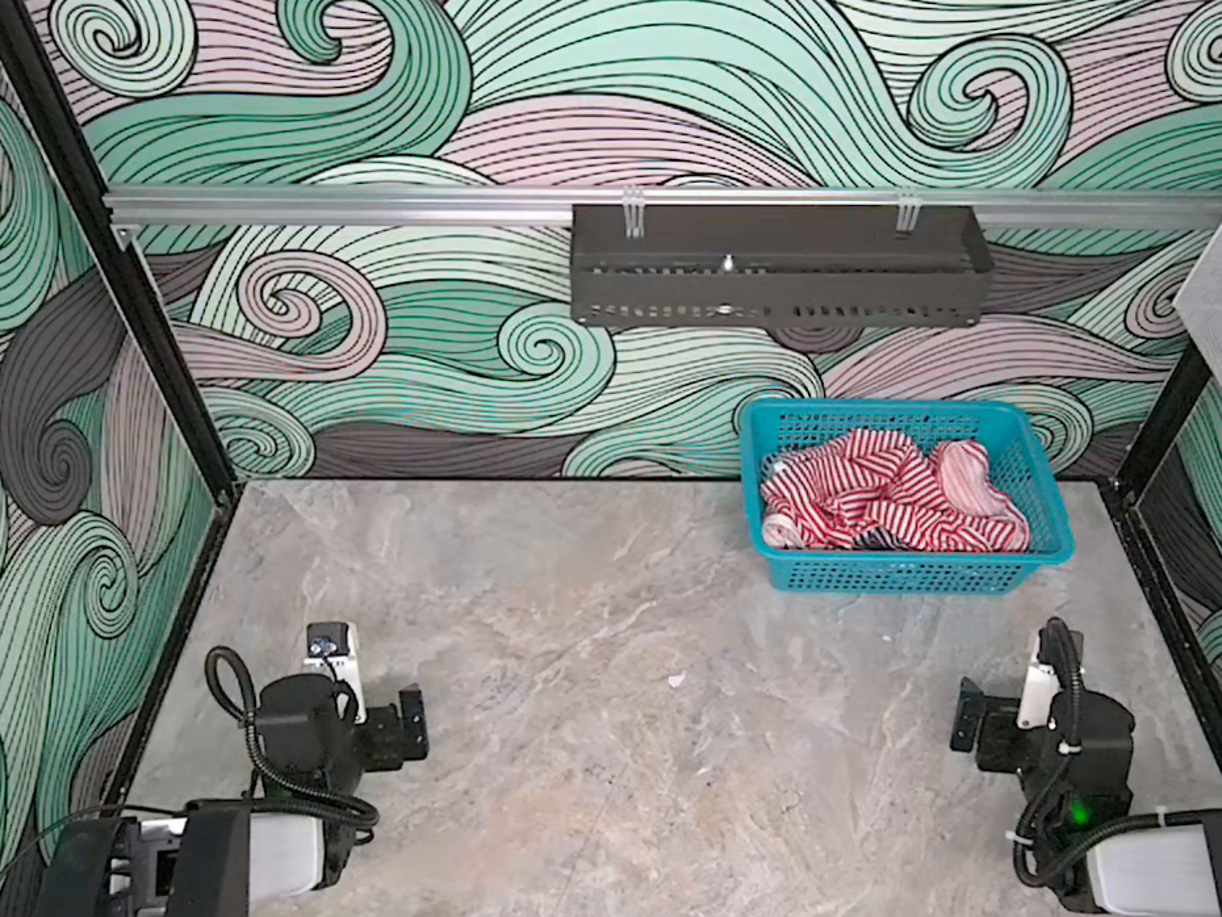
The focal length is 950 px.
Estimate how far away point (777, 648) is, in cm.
107.3
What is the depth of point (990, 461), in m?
1.163
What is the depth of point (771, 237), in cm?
97.5
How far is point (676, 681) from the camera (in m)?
1.046
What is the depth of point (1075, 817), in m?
0.743
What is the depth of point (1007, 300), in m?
1.069
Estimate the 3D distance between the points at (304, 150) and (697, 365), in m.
0.479
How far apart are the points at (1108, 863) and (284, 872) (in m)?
0.564
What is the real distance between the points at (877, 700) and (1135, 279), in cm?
54.9
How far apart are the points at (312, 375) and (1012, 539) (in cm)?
85.2
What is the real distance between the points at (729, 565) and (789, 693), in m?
0.188
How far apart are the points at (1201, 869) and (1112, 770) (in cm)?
16.3
